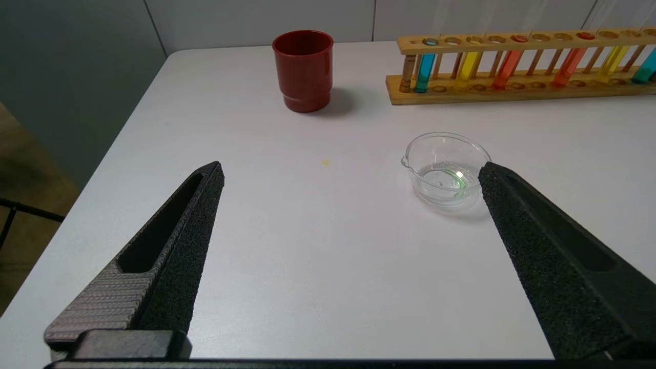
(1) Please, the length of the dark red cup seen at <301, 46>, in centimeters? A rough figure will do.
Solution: Maybe 11 cm.
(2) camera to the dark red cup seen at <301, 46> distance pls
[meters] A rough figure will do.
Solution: 0.48 m or so.
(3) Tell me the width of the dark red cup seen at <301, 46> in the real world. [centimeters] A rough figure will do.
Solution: roughly 7 cm
